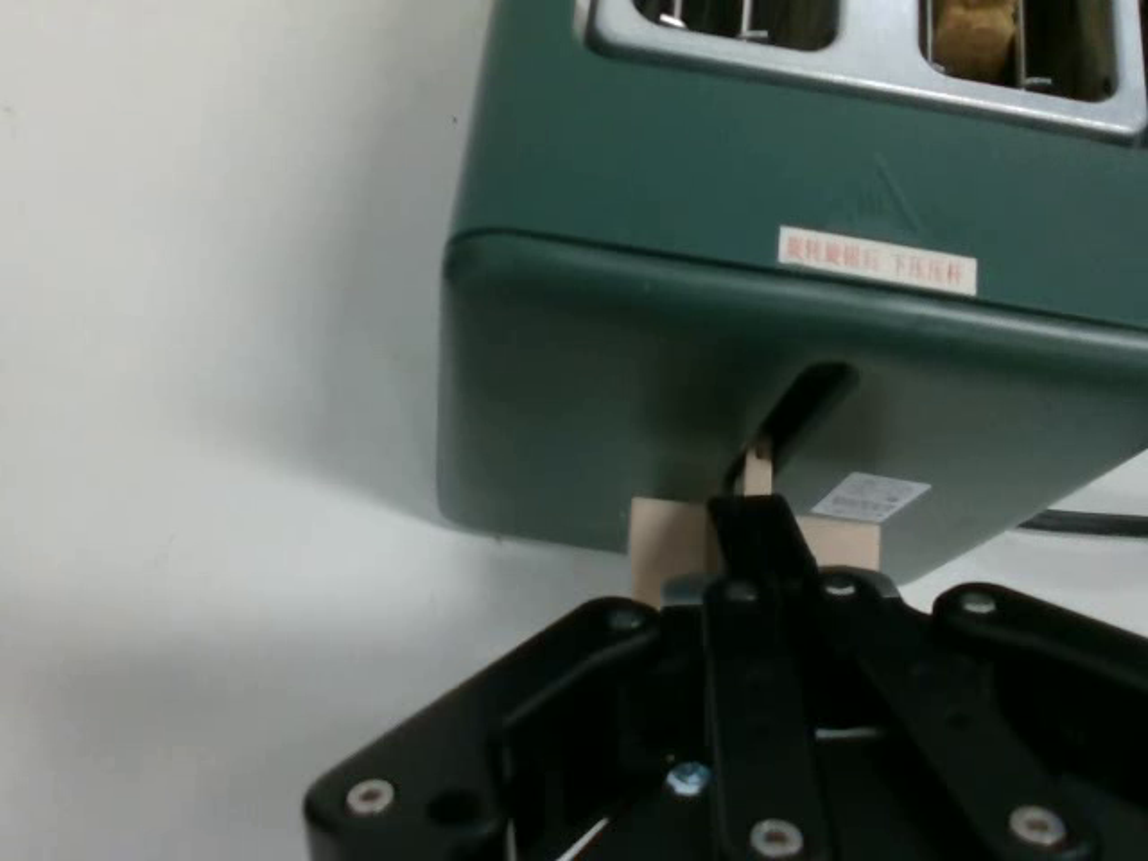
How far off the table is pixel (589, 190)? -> About 15.9 cm.
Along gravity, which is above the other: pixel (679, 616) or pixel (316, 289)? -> Pixel (679, 616).
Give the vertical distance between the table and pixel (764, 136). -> About 16.0 cm.
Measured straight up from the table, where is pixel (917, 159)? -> About 16.0 cm.
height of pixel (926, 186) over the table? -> About 16.0 cm.
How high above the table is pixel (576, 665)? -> About 16.5 cm.
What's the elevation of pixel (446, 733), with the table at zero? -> About 17.4 cm.
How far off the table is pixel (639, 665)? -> About 16.0 cm.
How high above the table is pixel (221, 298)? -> About 0.0 cm.
